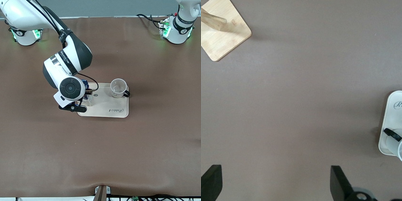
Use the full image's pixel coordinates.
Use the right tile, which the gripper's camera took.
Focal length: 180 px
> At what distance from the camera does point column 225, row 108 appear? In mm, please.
Along the camera's viewing axis, point column 225, row 108 is 609 mm out.
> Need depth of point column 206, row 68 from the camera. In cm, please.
The estimated depth of point column 206, row 68 from the camera is 59.2 cm.
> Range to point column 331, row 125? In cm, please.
The range from the camera to point column 331, row 125 is 63.1 cm.
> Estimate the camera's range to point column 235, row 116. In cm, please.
The camera sees point column 235, row 116 at a depth of 61.3 cm.
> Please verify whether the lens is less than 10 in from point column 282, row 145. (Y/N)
N
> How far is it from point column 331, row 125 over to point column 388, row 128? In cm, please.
The distance from point column 331, row 125 to point column 388, row 128 is 19.1 cm.
